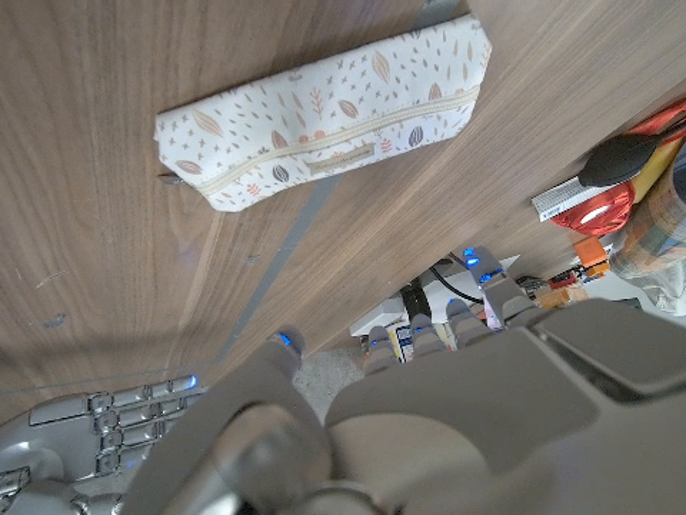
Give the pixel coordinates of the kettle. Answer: Kettle not visible
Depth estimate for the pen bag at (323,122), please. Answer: Roughly 20.5 cm
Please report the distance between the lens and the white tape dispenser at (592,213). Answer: Can't see any white tape dispenser
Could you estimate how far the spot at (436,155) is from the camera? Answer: Roughly 28.4 cm
